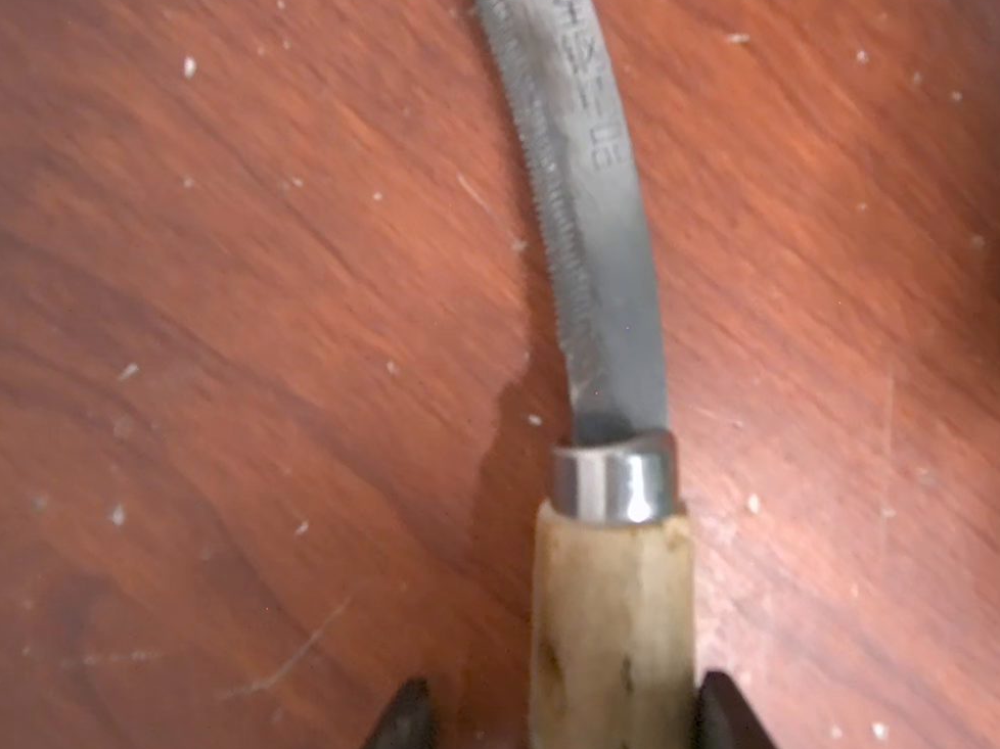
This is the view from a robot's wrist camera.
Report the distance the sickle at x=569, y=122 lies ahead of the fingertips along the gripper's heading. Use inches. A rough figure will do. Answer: 1in.
